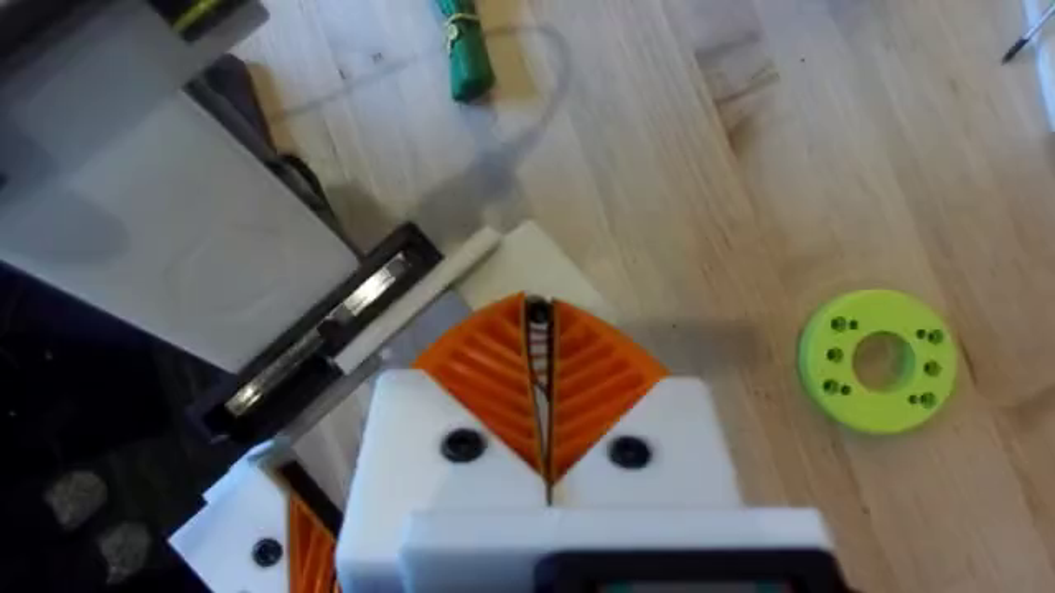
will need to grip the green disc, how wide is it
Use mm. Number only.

91

